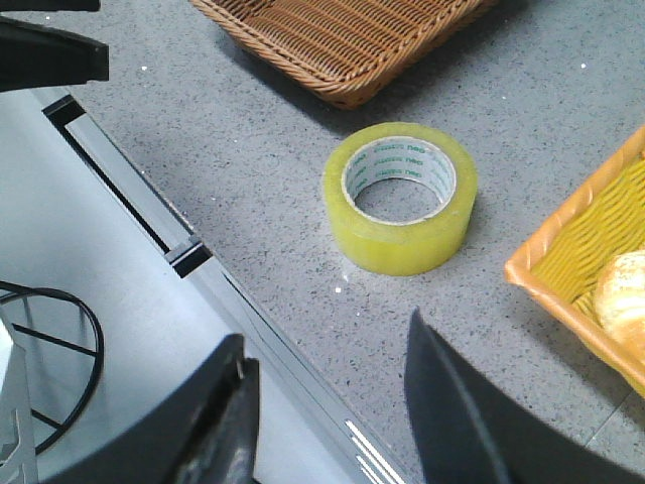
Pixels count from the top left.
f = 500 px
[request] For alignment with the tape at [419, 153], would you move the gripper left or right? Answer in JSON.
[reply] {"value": "right"}
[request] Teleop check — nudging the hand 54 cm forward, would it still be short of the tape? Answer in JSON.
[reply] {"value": false}
